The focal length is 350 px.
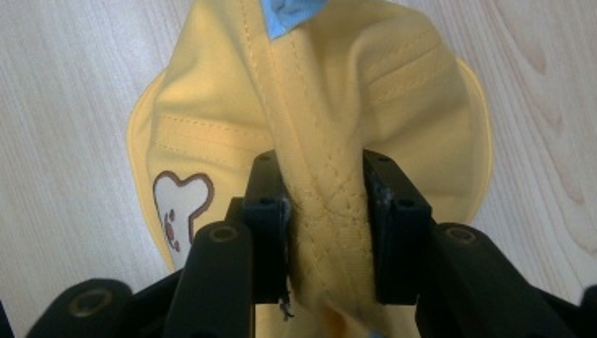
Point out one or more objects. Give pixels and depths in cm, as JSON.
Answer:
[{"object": "hat", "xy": [324, 205], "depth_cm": 8.6}]

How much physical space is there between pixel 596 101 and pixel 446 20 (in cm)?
10.5

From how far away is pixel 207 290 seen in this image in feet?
0.189

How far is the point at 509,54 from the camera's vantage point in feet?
0.706

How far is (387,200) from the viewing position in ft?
0.264

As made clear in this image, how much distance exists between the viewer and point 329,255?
0.086m

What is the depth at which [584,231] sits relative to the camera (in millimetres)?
225

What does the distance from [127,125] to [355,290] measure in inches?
6.80

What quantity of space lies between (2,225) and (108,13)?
142 mm

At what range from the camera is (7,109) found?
200mm

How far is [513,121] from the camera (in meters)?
0.218

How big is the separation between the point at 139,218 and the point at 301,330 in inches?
6.13

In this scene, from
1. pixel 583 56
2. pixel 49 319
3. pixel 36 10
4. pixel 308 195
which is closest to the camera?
pixel 49 319

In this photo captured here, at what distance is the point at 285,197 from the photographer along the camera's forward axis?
84 mm

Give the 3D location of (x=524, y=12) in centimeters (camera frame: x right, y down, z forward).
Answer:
(13.5, -9.4, 21.4)

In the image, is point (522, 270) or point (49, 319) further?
point (522, 270)

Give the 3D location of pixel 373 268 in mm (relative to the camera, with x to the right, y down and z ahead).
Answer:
(18, 24, 87)
